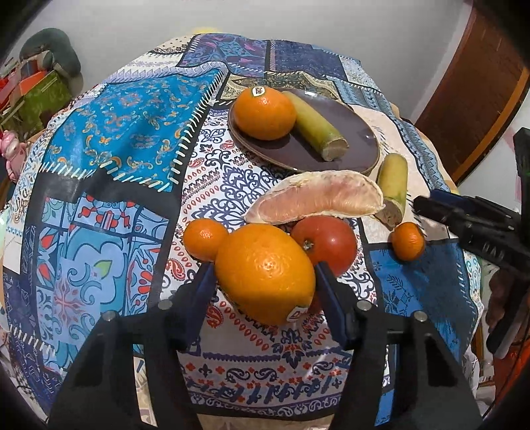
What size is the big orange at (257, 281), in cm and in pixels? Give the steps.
True size ~ 4.7 cm
Edges: (234, 305), (297, 243)
Size in pixels = sqrt((297 - 234)**2 + (305 - 243)**2) = 88 px
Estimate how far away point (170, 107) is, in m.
0.232
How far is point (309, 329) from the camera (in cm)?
12.1
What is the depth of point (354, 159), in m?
0.217
